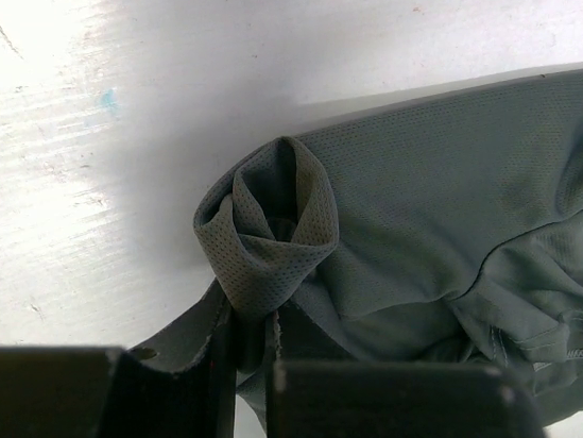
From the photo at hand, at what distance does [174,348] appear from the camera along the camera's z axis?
76 mm

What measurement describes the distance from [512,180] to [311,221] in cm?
10.1

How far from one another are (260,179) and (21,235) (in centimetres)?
8.2

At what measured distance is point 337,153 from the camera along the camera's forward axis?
15.1 centimetres

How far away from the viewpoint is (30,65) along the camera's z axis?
0.11m

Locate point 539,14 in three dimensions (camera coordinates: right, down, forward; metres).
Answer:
(0.090, -0.074, 0.155)

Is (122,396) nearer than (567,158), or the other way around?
(122,396)

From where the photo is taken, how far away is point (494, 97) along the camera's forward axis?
16.0 cm

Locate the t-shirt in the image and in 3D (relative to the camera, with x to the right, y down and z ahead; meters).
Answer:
(434, 184), at (0.057, -0.014, 0.169)

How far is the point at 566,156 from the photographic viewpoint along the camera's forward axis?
6.99 inches

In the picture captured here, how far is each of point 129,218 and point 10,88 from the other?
0.170 feet

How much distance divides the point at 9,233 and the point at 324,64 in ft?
0.39

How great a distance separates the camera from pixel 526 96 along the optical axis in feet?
0.54

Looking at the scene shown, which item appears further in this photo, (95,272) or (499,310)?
(499,310)

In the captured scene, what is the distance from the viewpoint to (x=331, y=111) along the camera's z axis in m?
0.15

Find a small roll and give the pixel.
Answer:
[270,228]

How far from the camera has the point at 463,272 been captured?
0.19m

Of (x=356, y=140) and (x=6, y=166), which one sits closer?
(x=6, y=166)

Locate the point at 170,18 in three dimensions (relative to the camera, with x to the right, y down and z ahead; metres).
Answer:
(-0.035, -0.058, 0.120)
